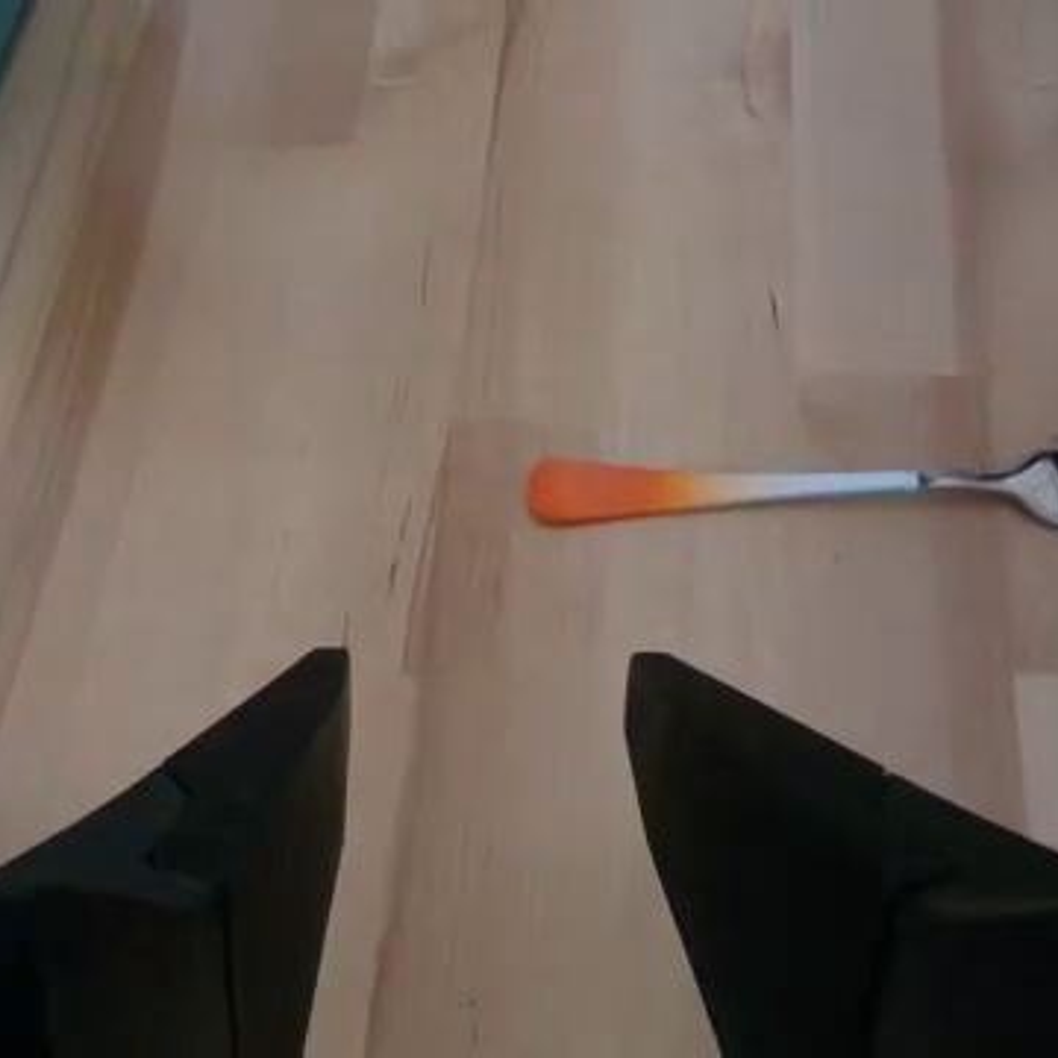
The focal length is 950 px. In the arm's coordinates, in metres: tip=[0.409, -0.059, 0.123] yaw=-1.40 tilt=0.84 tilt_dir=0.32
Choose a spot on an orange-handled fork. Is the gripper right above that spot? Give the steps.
Orange-handled fork: pixel (883, 489)
Going straight down, the gripper lands at: (553, 868)
Error right in the image ≈ 0.088 m
Error up in the image ≈ 0.085 m
Image right, in the arm's axes = (cos(yaw), sin(yaw)) = (cos(-1.40), sin(-1.40)) = (0.170, -0.985)
Image up, in the arm's axes = (-sin(yaw), cos(yaw)) = (0.985, 0.170)
Move = error right · image right + error up · image up = 0.088 · (0.170, -0.985) + 0.085 · (0.985, 0.170) = (0.099, -0.072) m
Goal = tip + move = (0.409, -0.059) + (0.099, -0.072) = (0.508, -0.131) m
Distance to move = √(0.099² + (-0.072)²) = 0.122 m
Lined up (within 0.02 m)? 0.122 ≥ 0.02, so no
